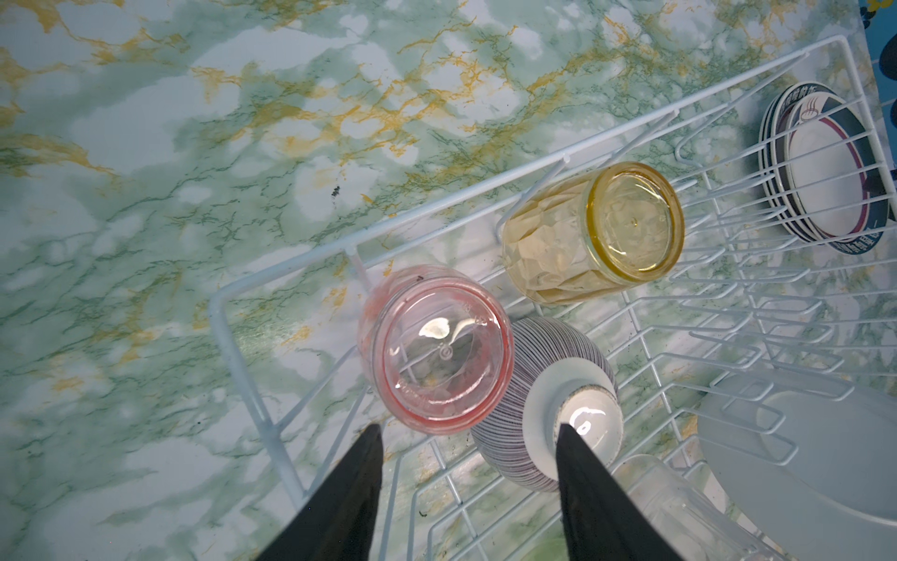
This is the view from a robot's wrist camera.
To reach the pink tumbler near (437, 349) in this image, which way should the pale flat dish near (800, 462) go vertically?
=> up
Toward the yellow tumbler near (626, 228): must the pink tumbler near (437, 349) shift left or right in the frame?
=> right
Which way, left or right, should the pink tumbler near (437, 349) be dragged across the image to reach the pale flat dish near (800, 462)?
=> right
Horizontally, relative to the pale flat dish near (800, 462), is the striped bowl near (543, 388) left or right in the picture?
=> left
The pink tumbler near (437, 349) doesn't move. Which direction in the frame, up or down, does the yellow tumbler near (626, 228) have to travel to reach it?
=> down
